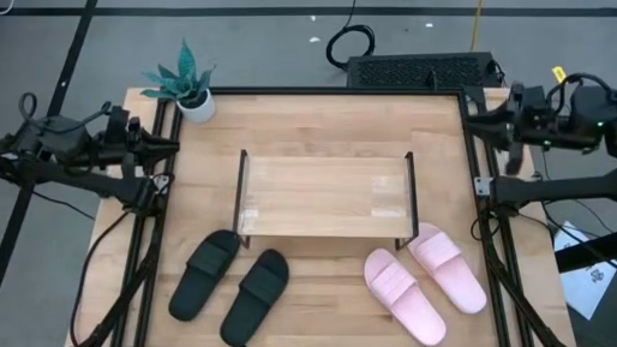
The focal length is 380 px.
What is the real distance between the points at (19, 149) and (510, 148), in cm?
82.7
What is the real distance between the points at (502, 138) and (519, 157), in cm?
5.3
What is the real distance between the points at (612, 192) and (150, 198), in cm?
102.4
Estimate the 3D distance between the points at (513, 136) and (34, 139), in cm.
83.4
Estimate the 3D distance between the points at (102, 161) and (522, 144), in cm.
73.0
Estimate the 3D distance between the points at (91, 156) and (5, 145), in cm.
21.9
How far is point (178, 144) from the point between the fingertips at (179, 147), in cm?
0.8
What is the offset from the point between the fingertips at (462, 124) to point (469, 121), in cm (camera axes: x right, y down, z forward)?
1.3, -0.4, 0.0
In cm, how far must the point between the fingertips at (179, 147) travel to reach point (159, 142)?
4.0
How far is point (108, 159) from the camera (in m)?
0.70
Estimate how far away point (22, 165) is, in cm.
85.6
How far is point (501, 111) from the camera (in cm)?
66.8
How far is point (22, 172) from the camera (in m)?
0.85
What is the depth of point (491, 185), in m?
0.93
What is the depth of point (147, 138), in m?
0.75
